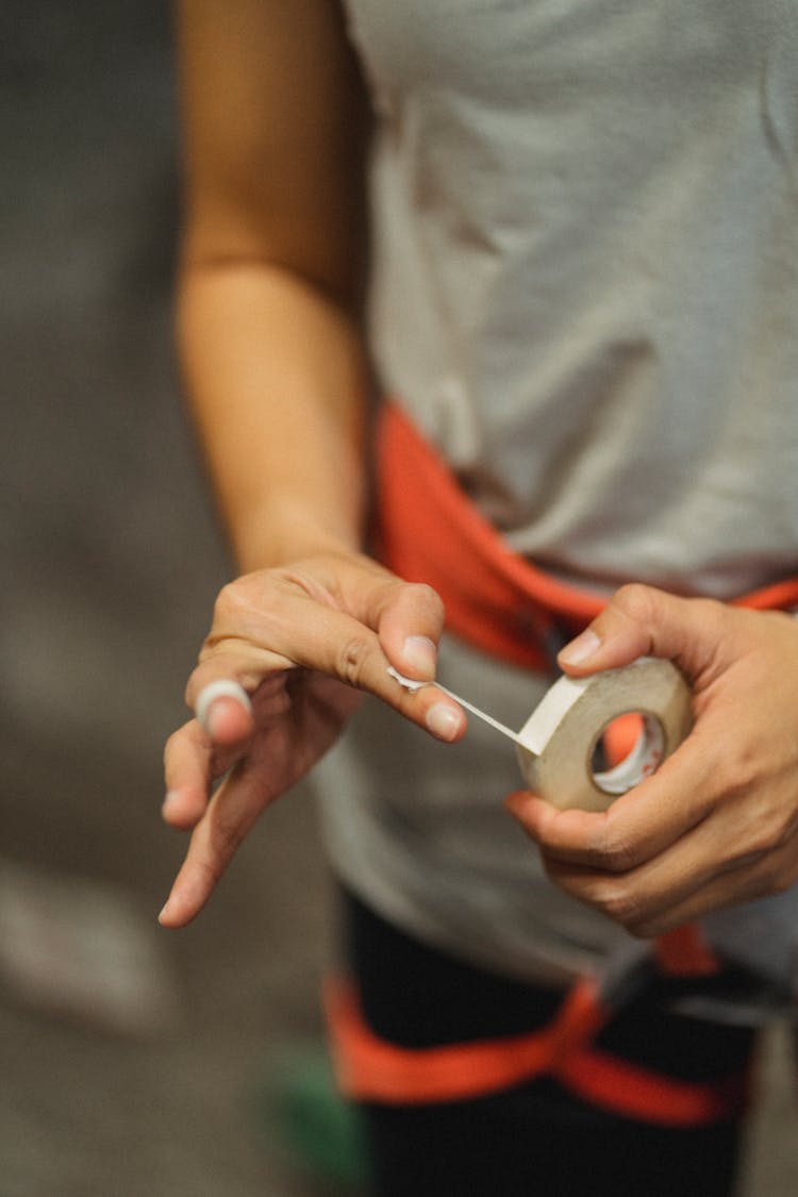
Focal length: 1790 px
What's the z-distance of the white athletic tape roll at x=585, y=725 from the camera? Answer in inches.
22.3 inches
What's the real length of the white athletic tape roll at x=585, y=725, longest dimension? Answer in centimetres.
6.0 centimetres
